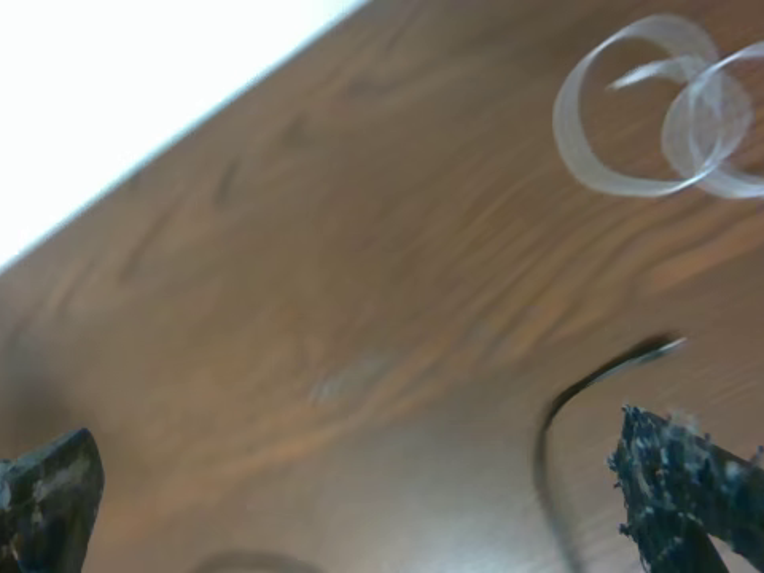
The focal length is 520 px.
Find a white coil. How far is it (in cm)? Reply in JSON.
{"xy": [707, 121], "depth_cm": 36.6}
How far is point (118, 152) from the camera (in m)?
0.535
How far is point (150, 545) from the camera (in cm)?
49.8
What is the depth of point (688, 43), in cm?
37.7
